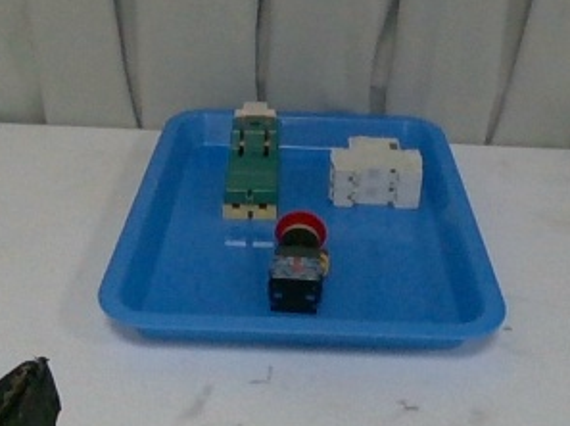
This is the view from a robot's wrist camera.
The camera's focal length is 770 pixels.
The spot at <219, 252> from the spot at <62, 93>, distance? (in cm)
26.4cm
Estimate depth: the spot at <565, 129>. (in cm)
73.6cm
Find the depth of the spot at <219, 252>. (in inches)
22.7in
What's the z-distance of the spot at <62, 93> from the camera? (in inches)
28.6in
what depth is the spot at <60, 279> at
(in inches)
21.6in
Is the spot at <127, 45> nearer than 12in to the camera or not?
No
